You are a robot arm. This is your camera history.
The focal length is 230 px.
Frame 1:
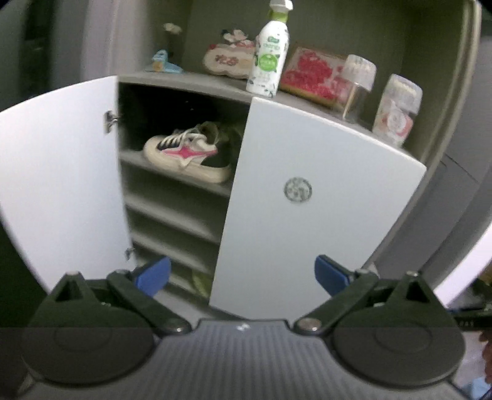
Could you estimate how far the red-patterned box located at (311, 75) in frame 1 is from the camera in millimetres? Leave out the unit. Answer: 505
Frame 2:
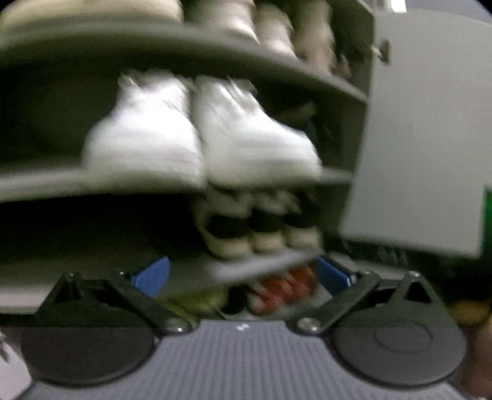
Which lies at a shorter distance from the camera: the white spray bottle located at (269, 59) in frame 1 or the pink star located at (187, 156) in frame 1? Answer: white spray bottle
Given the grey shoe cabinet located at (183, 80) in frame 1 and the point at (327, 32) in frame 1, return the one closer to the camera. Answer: grey shoe cabinet located at (183, 80) in frame 1
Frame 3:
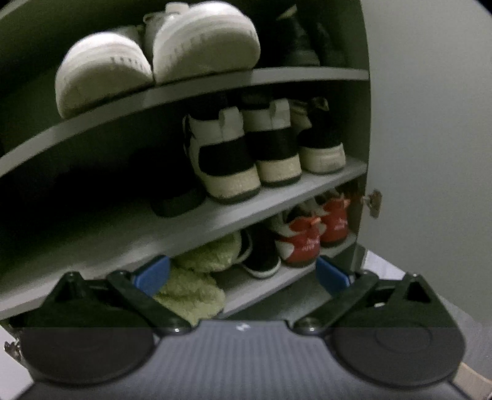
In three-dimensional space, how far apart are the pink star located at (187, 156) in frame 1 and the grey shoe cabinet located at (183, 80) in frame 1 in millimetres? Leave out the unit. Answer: 180
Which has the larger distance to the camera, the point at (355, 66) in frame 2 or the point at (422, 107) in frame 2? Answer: point at (355, 66) in frame 2
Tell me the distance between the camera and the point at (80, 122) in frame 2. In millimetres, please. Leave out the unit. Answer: 390
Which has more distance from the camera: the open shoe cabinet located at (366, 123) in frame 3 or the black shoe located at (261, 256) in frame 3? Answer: black shoe
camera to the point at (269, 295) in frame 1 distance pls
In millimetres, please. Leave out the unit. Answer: 681
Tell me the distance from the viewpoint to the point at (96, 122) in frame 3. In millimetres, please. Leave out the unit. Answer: 177
